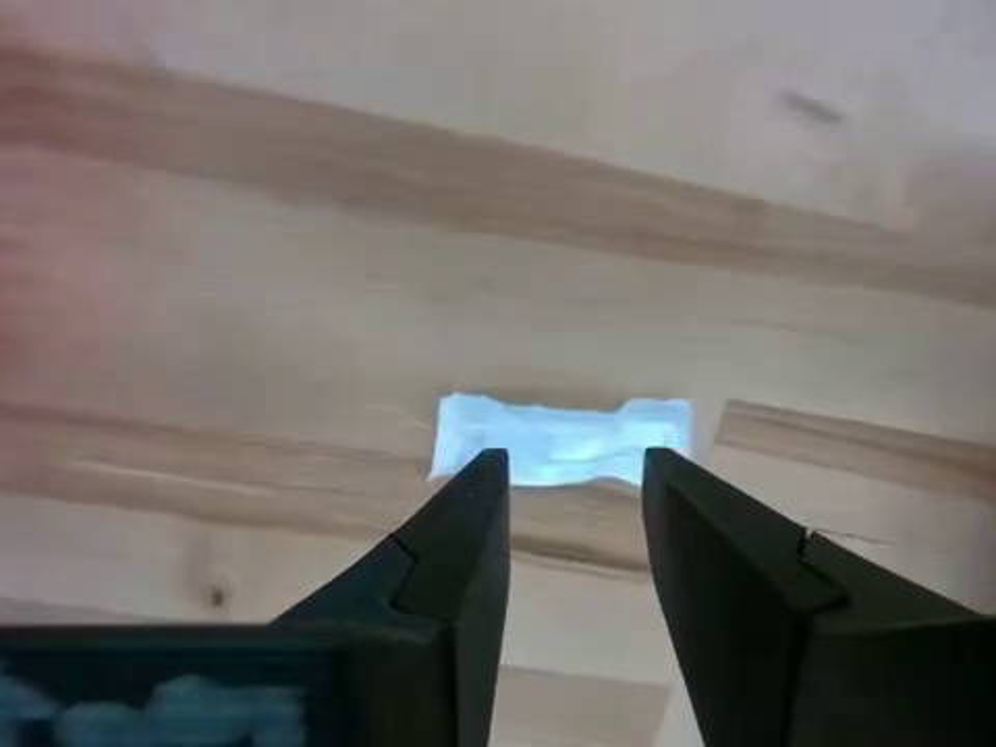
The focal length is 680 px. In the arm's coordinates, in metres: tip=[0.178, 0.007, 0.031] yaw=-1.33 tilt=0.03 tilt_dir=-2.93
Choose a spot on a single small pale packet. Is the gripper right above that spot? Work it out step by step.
Single small pale packet: at (563, 434)
Going straight down, the gripper lands at: (578, 379)
Offset right in the image ≈ -0.003 m
Offset up in the image ≈ -0.014 m
Image right, in the arm's axes = (cos(yaw), sin(yaw)) = (cos(-1.33), sin(-1.33)) = (0.238, -0.971)
Image up, in the arm's axes = (-sin(yaw), cos(yaw)) = (0.971, 0.238)
Move = offset right * image right + offset up * image up = -0.003 * (0.238, -0.971) + (-0.014) * (0.971, 0.238) = (-0.014, 0.000) m
New position = tip + move = (0.178, 0.007) + (-0.014, 0.000) = (0.164, 0.007) m
Length of the move = sqrt((-0.014)^2 + 0.000^2) = 0.014 m
Lined up (within 0.02 m)? 0.014 < 0.02, so yes
